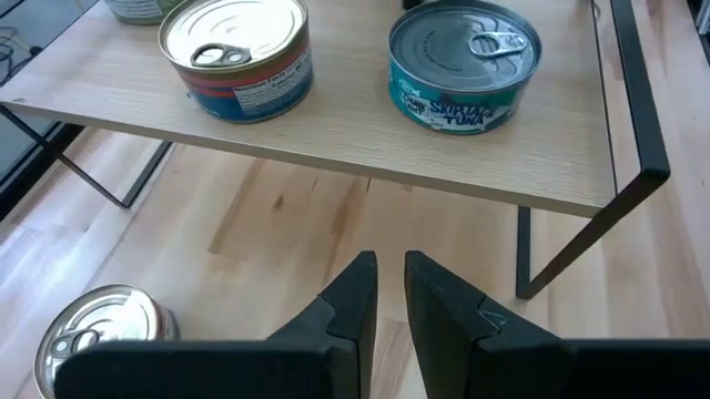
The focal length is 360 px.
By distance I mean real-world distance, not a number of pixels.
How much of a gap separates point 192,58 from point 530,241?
30.4 cm

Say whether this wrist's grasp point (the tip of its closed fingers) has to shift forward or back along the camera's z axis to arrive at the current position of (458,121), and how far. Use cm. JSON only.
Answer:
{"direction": "forward", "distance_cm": 8.7}

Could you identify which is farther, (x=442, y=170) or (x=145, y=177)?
(x=145, y=177)

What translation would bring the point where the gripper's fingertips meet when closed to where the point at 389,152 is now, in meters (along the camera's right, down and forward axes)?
(0.008, -0.048, 0.094)

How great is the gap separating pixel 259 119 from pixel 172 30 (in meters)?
0.07

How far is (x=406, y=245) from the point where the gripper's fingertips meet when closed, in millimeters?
225

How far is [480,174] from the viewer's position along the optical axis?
191mm

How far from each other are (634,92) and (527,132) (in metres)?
0.05

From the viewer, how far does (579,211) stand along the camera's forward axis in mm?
182

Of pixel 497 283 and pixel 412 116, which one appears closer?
pixel 412 116

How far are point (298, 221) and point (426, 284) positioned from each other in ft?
0.92

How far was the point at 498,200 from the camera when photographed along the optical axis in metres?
0.19

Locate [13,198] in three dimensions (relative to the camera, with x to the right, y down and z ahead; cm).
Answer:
(-36.5, -0.4, 37.7)

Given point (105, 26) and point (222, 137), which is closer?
point (222, 137)

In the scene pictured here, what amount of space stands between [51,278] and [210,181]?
0.17m

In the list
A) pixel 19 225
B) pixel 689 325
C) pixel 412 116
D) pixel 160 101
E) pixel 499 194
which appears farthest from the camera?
pixel 19 225

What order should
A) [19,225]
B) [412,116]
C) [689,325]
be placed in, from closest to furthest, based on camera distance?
[412,116] → [689,325] → [19,225]

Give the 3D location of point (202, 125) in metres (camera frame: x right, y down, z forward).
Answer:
(-0.097, -0.048, 0.224)

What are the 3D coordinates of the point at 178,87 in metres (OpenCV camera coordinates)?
(-0.123, -0.079, 0.245)

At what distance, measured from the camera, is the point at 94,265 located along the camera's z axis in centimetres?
33.7

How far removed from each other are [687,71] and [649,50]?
0.05m

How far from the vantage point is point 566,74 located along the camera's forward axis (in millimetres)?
227

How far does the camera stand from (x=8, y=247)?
353mm

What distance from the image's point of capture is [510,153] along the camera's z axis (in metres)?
0.20

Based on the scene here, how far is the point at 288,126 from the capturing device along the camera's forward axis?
0.22 meters

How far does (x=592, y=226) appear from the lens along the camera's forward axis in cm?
18.7

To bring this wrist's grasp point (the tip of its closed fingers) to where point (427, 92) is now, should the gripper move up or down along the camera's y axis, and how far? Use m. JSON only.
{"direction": "up", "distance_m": 0.077}
